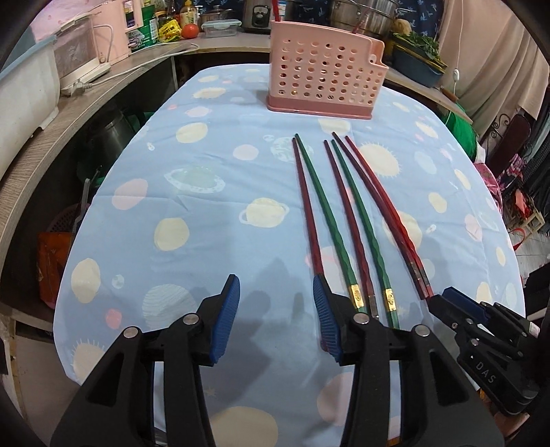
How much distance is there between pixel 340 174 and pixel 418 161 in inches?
6.19

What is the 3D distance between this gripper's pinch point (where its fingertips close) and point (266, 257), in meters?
0.042

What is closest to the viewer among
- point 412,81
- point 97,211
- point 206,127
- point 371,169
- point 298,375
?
point 298,375

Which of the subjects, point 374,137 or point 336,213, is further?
point 374,137

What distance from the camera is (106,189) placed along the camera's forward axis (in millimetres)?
195

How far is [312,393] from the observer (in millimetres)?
116

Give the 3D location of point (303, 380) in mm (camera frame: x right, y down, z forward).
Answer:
(20, 114, 121)

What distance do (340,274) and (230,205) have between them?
0.117 m

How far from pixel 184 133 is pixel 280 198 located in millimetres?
170

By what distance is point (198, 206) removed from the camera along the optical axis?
192mm

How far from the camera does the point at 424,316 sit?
0.484 feet

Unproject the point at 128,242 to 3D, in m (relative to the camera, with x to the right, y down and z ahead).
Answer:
(-0.140, 0.019, 0.165)

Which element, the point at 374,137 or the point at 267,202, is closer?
the point at 267,202

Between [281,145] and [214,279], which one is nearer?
[214,279]

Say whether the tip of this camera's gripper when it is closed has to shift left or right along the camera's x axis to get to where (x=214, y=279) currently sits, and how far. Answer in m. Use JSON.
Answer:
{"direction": "left", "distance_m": 0.048}

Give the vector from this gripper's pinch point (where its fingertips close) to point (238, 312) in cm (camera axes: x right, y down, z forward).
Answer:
(-2.8, 3.2, 1.6)

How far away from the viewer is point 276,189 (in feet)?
0.689

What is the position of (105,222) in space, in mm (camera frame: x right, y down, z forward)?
(-183, 0, 173)

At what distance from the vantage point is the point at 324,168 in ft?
0.762

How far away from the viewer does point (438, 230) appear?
0.200 m

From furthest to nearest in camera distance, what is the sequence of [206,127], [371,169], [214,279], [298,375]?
1. [206,127]
2. [371,169]
3. [214,279]
4. [298,375]

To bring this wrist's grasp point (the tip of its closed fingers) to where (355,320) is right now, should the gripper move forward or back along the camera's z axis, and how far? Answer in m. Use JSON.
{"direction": "back", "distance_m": 0.058}

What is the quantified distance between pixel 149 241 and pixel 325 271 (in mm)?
159

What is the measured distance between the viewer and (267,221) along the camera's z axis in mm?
189

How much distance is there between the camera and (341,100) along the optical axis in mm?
282

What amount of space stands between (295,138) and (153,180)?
179mm

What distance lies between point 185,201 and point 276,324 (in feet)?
0.460
